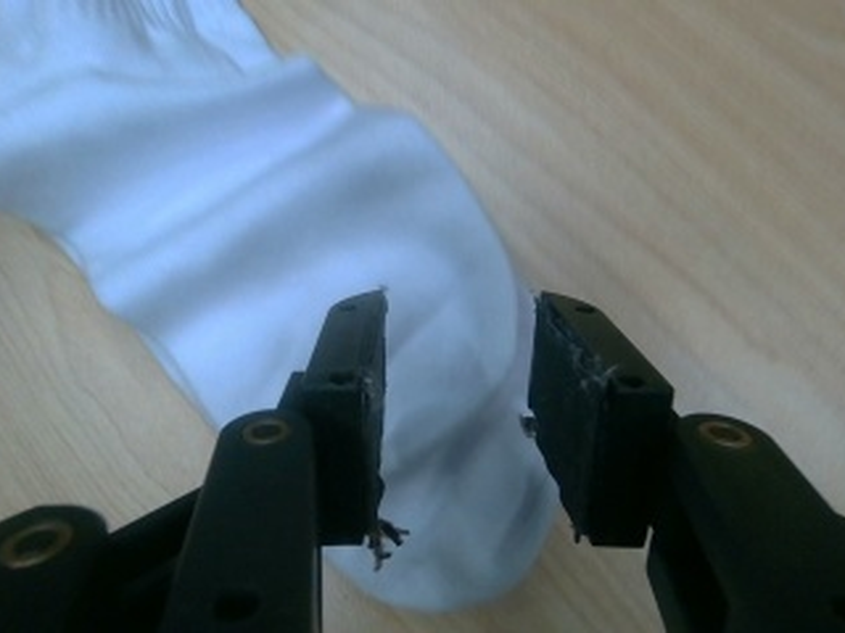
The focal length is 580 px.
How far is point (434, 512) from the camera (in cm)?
13.7
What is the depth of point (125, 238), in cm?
15.2
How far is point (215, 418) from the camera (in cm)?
14.5
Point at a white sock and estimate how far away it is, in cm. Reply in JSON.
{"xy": [241, 199], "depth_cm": 15.1}
